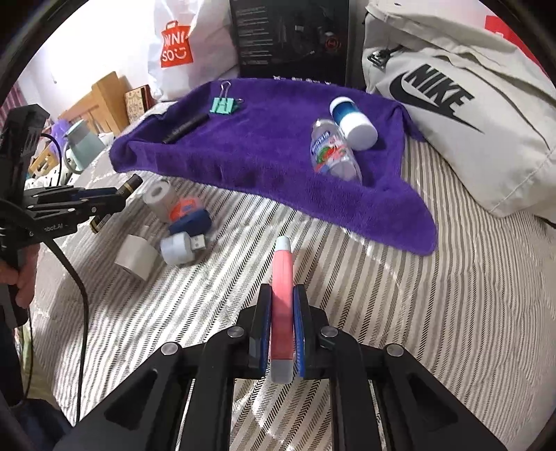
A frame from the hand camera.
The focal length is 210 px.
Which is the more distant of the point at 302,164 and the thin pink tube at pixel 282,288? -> The point at 302,164, it's more distant.
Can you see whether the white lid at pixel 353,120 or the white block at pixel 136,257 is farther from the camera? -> The white lid sits farther back.
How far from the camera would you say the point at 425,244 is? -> The point at 425,244 sits about 5.5 inches away.
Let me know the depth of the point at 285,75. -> Maybe 12.2 inches.
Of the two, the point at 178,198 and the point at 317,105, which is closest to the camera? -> Going with the point at 178,198.
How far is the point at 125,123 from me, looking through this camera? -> About 24.6 inches.
